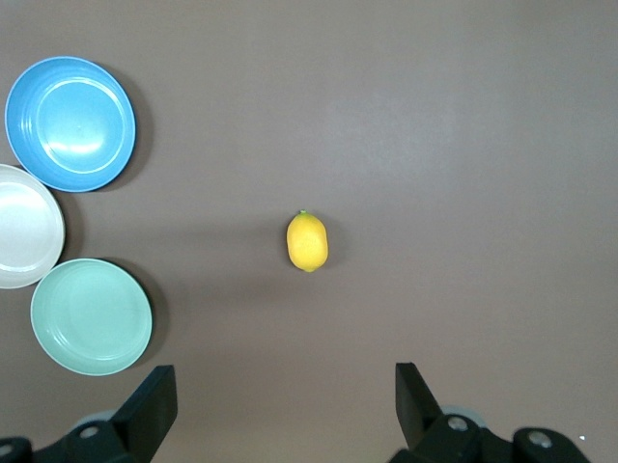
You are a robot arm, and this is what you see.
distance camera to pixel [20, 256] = 23.5 in
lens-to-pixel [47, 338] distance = 24.0 in
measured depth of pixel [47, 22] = 22.1 in
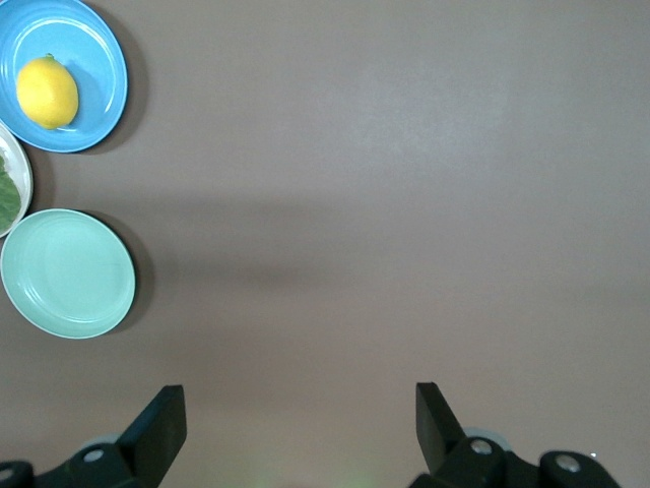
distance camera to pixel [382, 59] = 20.3 in
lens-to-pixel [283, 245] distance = 22.5 in
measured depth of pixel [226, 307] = 23.5 in
